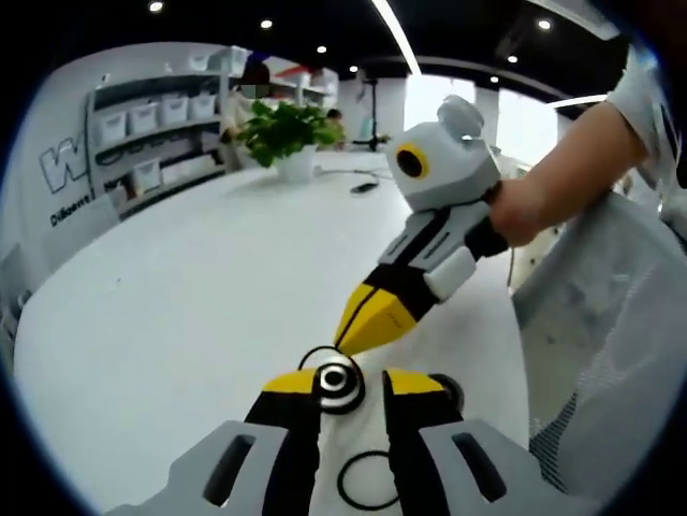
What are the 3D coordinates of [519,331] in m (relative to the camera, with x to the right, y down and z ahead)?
(0.186, 0.073, 0.191)

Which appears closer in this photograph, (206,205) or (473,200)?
(473,200)

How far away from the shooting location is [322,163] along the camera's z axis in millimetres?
1083

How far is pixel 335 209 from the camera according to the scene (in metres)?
0.496

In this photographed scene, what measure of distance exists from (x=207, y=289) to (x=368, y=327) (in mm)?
230

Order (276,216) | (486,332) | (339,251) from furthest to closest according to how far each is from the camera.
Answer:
(276,216)
(339,251)
(486,332)

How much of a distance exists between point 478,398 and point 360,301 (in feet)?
0.419

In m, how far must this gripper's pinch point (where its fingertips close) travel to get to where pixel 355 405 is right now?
0.047

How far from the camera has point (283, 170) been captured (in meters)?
0.715

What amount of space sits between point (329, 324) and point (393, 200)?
42.1 centimetres

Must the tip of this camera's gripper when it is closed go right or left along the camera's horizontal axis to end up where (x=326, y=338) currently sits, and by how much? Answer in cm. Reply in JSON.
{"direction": "left", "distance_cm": 2.4}

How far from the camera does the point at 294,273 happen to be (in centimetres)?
28.6

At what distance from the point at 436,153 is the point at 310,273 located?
0.206m

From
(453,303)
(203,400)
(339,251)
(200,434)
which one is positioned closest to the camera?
(200,434)

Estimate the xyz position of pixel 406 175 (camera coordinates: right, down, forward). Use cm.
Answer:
(4.4, -6.9, 16.4)

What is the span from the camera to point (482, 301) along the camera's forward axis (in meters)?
0.237

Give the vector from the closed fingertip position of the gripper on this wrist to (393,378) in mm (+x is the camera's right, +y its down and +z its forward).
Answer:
(17, -5, -20)

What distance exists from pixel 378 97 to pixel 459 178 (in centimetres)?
539.5

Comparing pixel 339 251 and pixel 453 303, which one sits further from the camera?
pixel 339 251

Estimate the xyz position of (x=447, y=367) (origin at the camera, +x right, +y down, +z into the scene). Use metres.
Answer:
(0.084, 0.088, 0.169)

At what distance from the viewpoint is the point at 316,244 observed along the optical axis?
35.2cm

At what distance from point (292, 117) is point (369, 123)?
149.4 cm

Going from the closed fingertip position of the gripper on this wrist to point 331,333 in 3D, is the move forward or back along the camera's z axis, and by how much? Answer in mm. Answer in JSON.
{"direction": "forward", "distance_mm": 90}

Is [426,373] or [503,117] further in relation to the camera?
[503,117]

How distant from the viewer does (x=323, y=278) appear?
0.911ft

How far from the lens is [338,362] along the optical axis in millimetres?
158

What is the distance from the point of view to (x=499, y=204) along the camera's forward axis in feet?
0.463
